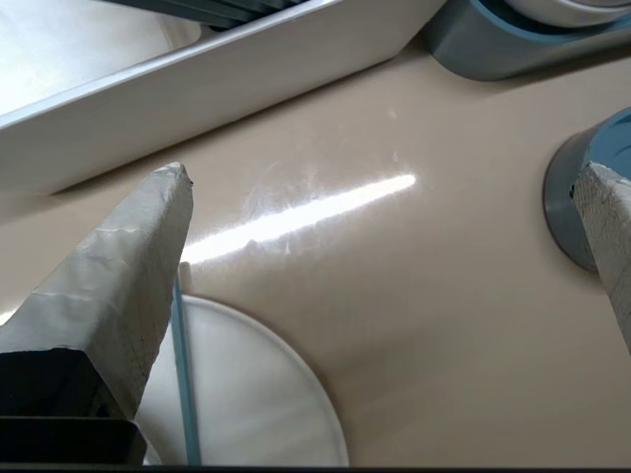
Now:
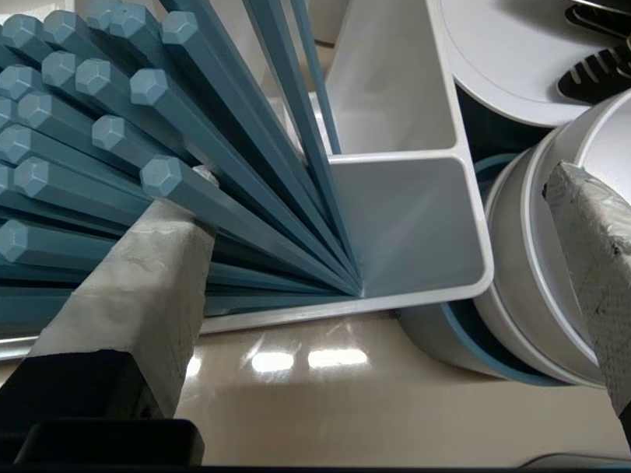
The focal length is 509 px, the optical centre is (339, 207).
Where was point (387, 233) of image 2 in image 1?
out of view
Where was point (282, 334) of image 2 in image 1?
[339, 89]
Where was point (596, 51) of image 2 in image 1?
out of view
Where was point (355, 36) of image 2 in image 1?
out of view
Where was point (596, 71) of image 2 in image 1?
out of view
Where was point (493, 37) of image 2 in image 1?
out of view
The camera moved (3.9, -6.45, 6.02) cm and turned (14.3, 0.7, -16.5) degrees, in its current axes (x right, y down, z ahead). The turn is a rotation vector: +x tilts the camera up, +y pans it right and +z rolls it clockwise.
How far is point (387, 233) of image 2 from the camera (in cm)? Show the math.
In image 1: out of view, so can't triangulate
Depth ≈ 24.9 cm
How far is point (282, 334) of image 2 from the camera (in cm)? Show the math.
In image 1: (339, 89)
Lens distortion: small
Without the rotation = (339, 89) rotated by (-14.3, -0.7, 16.5) degrees = (348, 220)
Shift in y = 220 - 334 = -114 px
Pixels from centre = 220 - 207 = 13 px
Depth = (focal length · move down - pixels from centre · move ahead) / shift = (509 · (-6.45) - 13 · 6.02) / (-114) = (-3283.05 - 78.26) / (-114) = -3361.31 / (-114) = 29.5 cm
